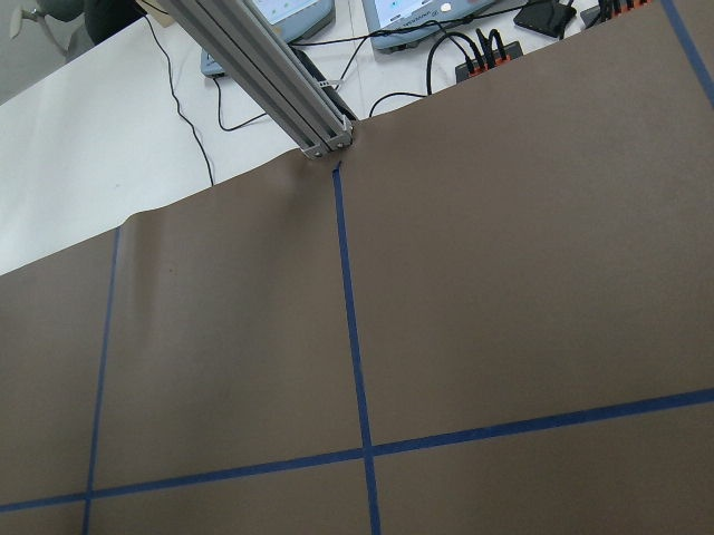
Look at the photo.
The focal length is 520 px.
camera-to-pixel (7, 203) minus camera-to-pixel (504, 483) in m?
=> 0.789 m
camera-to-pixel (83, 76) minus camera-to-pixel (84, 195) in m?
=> 0.194 m
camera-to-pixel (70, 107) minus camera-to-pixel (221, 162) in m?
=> 0.329 m
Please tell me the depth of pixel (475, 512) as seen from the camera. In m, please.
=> 0.450 m
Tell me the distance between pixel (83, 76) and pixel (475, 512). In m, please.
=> 1.347 m
